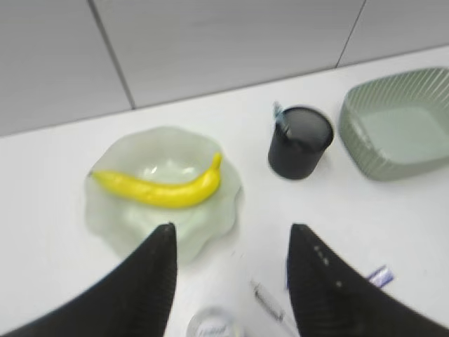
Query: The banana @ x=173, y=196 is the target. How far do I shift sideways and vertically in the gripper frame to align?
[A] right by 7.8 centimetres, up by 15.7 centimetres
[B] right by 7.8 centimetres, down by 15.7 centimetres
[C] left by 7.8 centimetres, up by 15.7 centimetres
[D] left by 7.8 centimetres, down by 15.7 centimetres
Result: [D]
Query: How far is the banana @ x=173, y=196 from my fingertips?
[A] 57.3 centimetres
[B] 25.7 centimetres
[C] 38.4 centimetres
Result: [C]
